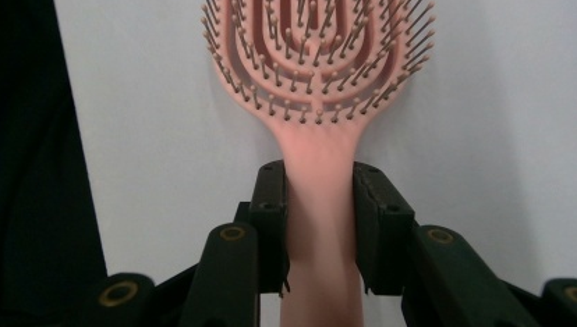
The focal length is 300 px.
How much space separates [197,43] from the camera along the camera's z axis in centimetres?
11.8

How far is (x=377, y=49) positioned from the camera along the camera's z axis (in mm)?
86

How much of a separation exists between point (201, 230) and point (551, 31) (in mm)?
152

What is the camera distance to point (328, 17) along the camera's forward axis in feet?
0.272

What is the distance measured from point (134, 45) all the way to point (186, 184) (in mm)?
59

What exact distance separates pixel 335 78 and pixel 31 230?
0.219 meters

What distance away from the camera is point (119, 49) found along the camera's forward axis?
118 millimetres

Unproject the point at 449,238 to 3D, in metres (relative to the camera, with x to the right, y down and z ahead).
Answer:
(0.035, 0.016, 0.066)

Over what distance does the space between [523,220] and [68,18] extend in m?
0.192

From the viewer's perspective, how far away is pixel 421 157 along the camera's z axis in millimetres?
114

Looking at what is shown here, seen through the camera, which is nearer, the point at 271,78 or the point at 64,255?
the point at 271,78

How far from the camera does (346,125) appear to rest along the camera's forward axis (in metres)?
0.085

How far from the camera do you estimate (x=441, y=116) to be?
11.4 cm

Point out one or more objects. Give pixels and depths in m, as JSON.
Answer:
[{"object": "brush", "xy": [318, 80], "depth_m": 0.084}]

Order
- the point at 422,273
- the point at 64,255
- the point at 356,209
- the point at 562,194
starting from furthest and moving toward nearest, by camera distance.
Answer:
the point at 64,255 → the point at 562,194 → the point at 356,209 → the point at 422,273

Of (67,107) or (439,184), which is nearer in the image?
(439,184)

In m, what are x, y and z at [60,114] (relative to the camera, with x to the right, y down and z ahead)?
(-0.149, -0.032, 0.196)

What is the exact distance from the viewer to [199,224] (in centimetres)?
11.6
